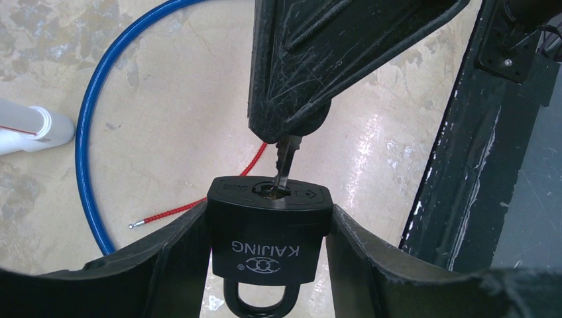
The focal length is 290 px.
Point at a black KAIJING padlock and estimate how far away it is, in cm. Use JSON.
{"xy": [268, 231], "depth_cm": 12.3}
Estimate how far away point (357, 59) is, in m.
0.100
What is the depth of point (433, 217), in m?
0.348
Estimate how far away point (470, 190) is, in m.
0.354
